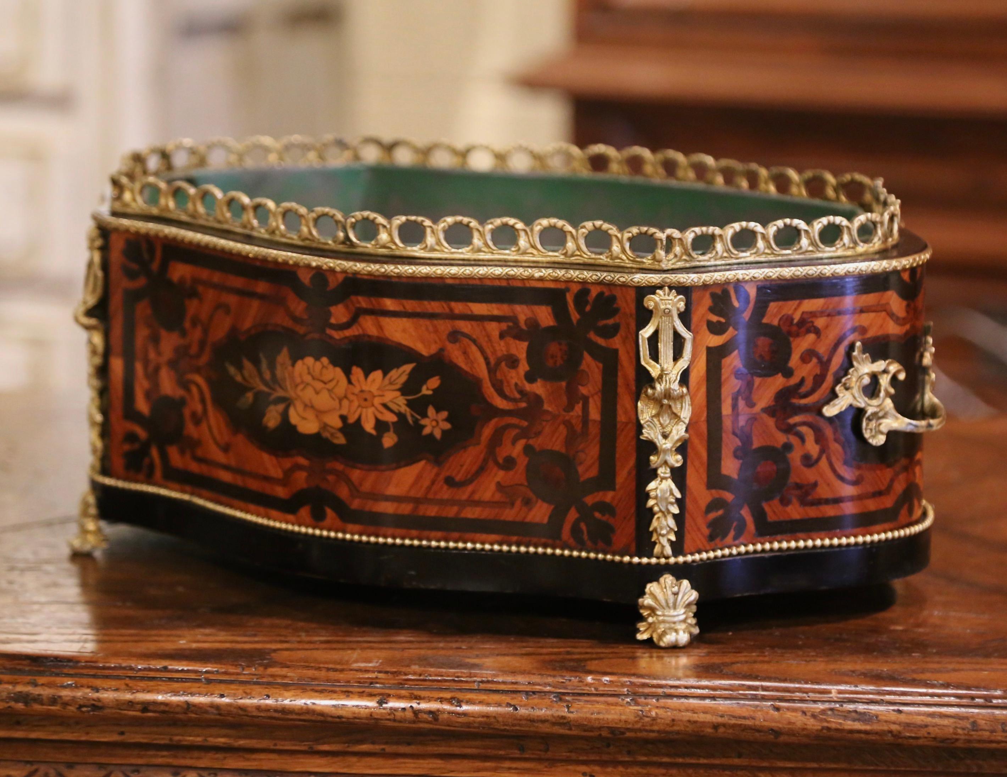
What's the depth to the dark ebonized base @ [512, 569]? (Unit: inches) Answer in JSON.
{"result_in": 39}

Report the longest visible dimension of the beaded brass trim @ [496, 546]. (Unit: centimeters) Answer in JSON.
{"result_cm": 38}

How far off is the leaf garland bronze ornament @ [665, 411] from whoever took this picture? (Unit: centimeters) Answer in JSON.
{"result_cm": 96}

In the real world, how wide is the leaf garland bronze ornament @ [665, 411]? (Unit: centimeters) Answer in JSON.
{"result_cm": 2}

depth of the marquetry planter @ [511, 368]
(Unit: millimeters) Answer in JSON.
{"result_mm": 976}

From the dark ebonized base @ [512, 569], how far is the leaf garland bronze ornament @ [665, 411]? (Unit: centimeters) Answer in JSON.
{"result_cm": 10}

